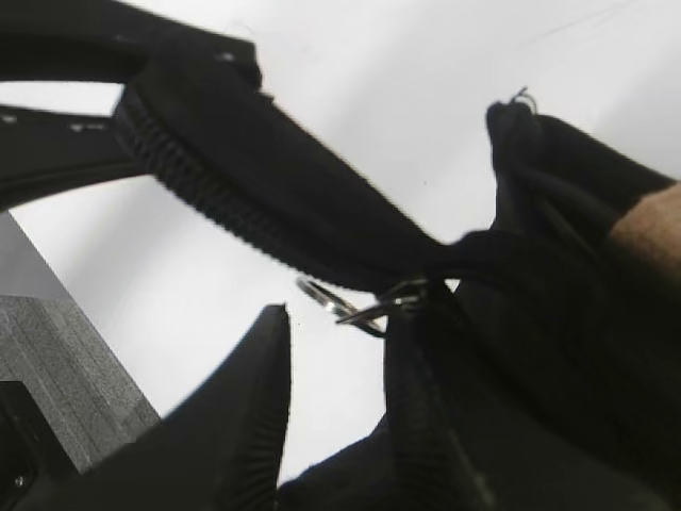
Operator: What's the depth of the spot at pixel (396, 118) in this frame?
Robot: around 0.336m
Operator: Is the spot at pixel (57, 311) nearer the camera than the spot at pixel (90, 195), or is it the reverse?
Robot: the spot at pixel (90, 195)
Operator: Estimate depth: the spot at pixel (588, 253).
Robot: around 0.113m
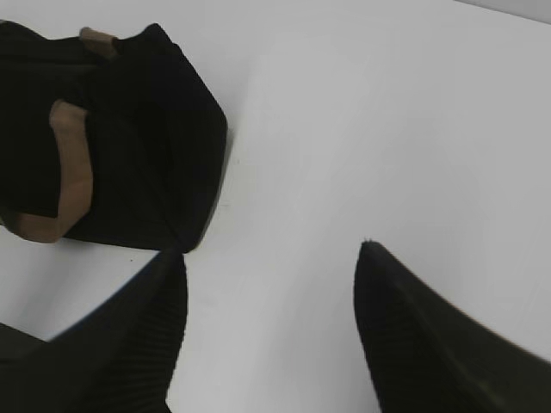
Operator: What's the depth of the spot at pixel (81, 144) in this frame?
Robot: around 0.321m
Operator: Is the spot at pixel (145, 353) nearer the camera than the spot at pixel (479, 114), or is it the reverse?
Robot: the spot at pixel (145, 353)
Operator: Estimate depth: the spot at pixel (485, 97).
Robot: around 0.509m
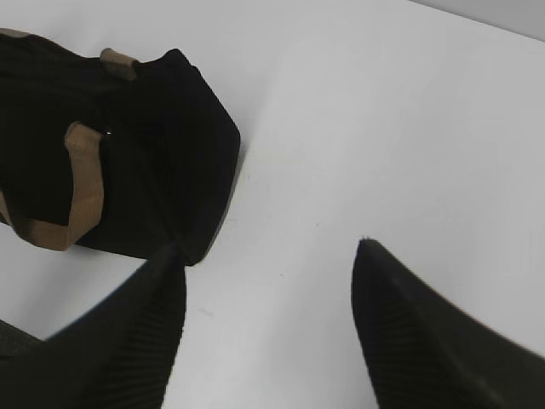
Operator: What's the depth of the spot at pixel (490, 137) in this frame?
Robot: around 0.480m
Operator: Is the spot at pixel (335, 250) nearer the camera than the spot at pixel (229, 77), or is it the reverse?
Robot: the spot at pixel (335, 250)
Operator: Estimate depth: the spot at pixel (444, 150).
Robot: around 0.478m
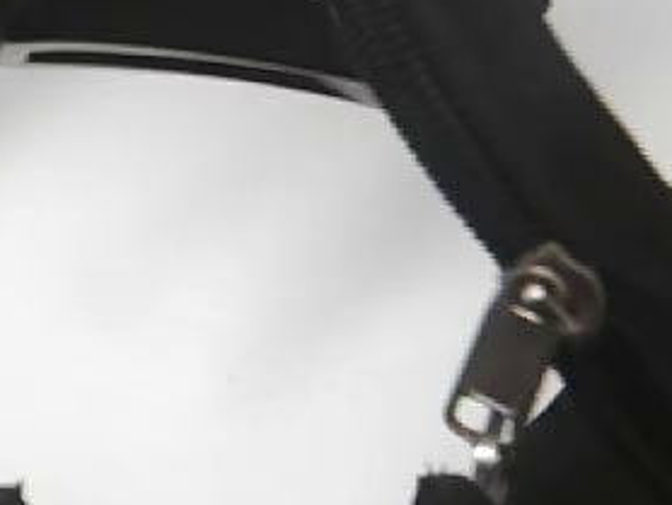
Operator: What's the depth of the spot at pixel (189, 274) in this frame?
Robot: around 0.385m
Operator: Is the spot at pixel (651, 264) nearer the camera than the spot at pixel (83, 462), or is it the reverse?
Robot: the spot at pixel (651, 264)
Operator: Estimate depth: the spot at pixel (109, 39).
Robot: around 0.187m
